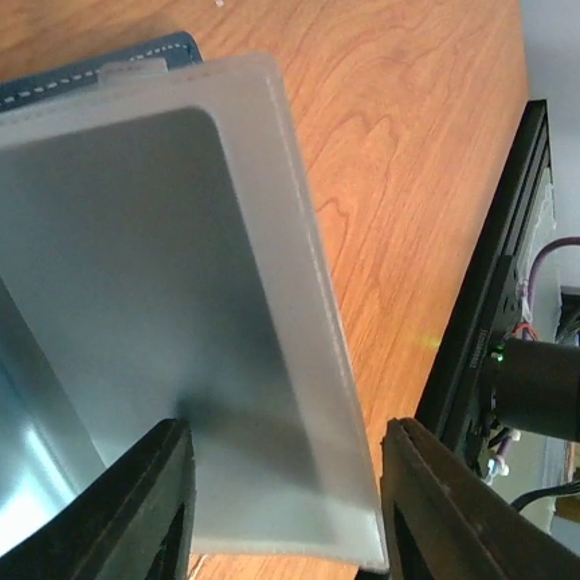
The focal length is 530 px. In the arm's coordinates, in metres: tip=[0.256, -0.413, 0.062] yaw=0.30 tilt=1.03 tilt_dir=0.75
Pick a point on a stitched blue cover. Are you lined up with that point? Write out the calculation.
Stitched blue cover: at (10, 95)
Spot straight below the gripper: (286, 451)
Gap right in the image ≈ -0.024 m
Gap up in the image ≈ 0.066 m
Image right, in the arm's axes = (cos(yaw), sin(yaw)) = (cos(0.30), sin(0.30)) = (0.955, 0.296)
Image up, in the arm's axes = (-sin(yaw), cos(yaw)) = (-0.296, 0.955)
Move = gap right × image right + gap up × image up = -0.024 × (0.955, 0.296) + 0.066 × (-0.296, 0.955) = (-0.042, 0.056) m
Goal = tip + move = (0.256, -0.413) + (-0.042, 0.056) = (0.214, -0.357) m
Length of the move = √((-0.042)² + 0.056²) = 0.070 m
Lined up (within 0.02 m)? 0.070 ≥ 0.02, so no
